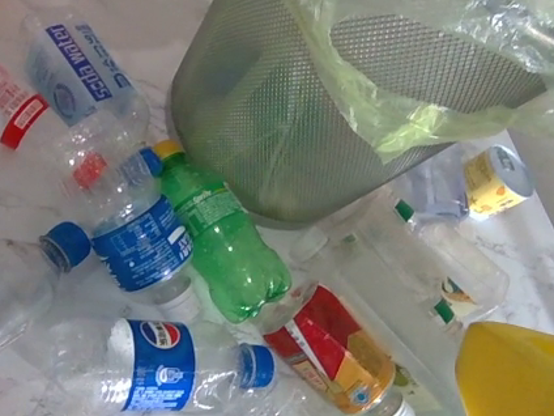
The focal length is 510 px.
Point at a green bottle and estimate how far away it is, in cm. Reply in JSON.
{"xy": [246, 274], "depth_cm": 38.2}
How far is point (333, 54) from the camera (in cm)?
28.1
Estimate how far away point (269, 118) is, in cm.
37.0
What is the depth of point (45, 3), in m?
0.494
